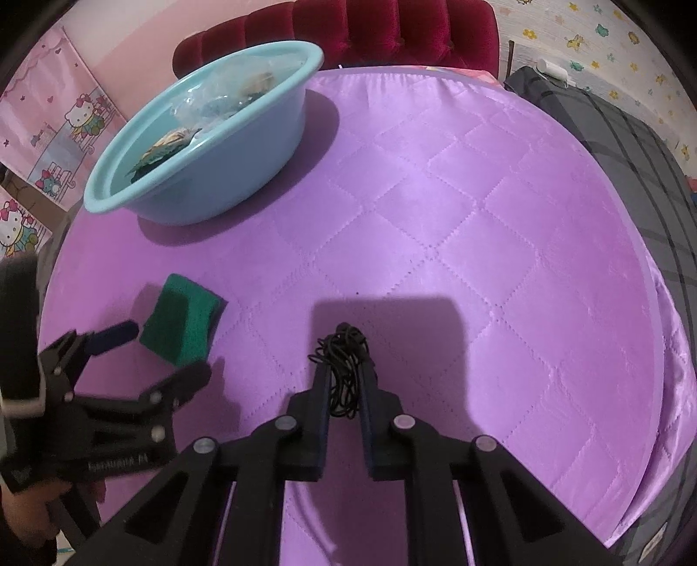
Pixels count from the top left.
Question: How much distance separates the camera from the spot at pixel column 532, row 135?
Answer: I'd estimate 0.193 m.

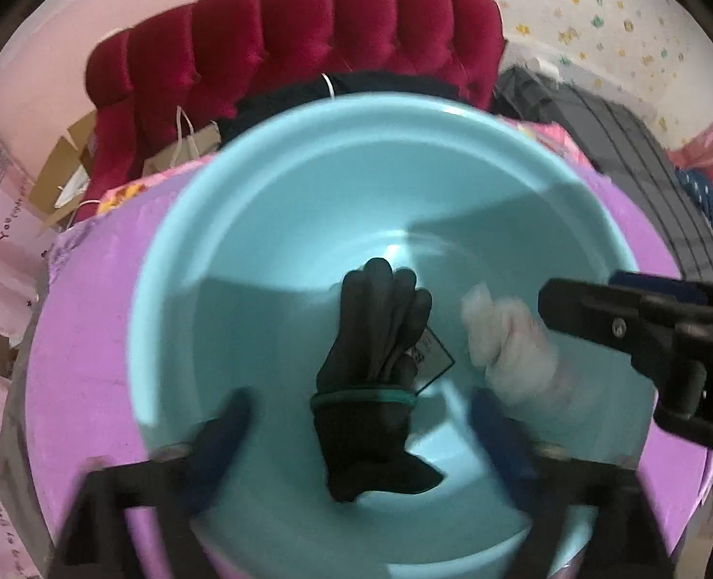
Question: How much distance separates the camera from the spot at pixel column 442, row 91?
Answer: I'd estimate 0.665 m.

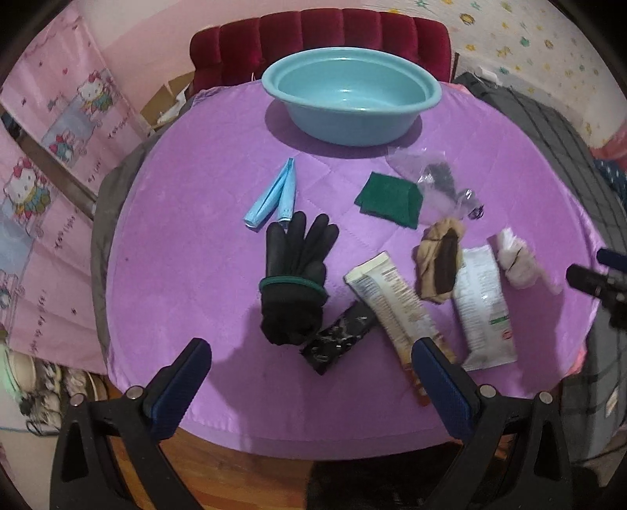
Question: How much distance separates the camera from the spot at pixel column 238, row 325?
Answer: I'd estimate 0.244 m.

